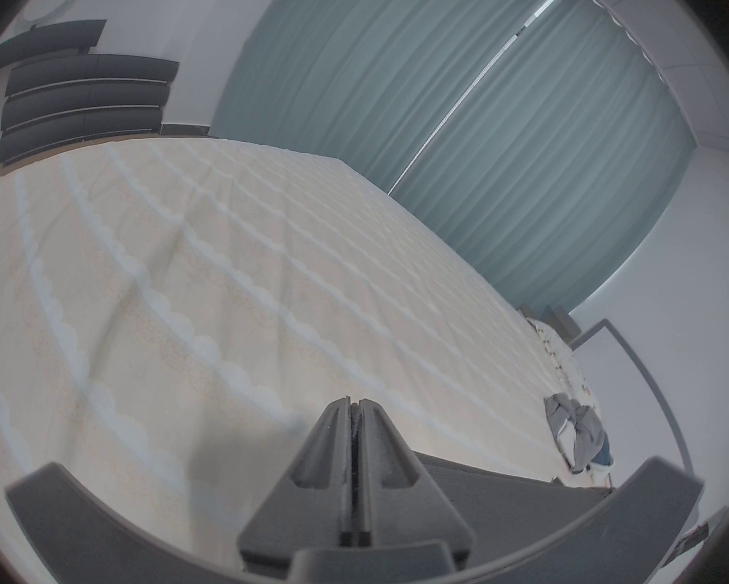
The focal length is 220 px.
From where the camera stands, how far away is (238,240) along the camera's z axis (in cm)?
22.6

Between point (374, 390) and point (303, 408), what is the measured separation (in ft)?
0.257

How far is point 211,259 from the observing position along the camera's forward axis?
18.6 cm

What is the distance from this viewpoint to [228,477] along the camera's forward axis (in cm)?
8.9

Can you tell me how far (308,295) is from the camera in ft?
0.779

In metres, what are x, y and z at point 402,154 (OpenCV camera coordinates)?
(0.254, -0.894, 1.264)

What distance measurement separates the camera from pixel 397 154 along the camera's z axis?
127.2 centimetres

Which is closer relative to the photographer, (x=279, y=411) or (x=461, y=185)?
(x=279, y=411)

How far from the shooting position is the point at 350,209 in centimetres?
53.2

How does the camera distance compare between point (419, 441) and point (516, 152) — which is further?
point (516, 152)

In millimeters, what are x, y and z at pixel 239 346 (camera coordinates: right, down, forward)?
(-98, 43, 152)

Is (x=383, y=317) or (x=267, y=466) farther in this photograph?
(x=383, y=317)

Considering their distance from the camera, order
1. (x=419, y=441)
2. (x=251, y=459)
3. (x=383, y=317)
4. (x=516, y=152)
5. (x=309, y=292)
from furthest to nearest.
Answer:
(x=516, y=152)
(x=383, y=317)
(x=309, y=292)
(x=419, y=441)
(x=251, y=459)

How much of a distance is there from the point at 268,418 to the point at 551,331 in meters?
1.555

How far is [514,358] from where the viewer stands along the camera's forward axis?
0.541m

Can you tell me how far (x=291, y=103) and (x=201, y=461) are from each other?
1.951m

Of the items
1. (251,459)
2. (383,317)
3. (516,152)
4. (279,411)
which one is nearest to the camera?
(251,459)

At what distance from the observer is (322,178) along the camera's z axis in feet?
1.955

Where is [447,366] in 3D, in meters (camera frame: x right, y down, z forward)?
(0.126, 0.112, 0.308)

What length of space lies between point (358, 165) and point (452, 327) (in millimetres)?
1360

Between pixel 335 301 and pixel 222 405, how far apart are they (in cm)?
16.6

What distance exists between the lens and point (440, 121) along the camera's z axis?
110.4 cm

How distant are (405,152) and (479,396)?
4.707ft
